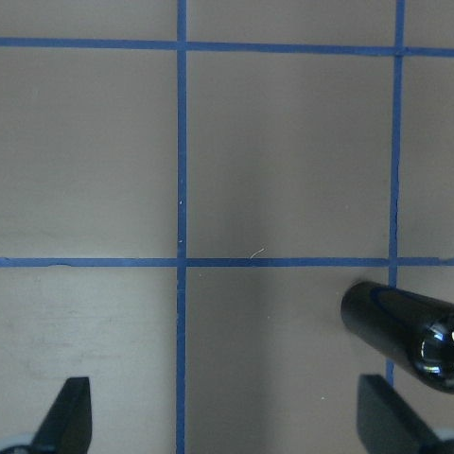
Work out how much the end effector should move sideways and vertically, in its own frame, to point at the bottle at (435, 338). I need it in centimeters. 18.0 to the right, 4.6 down
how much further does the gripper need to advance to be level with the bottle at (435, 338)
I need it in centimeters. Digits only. 17.3
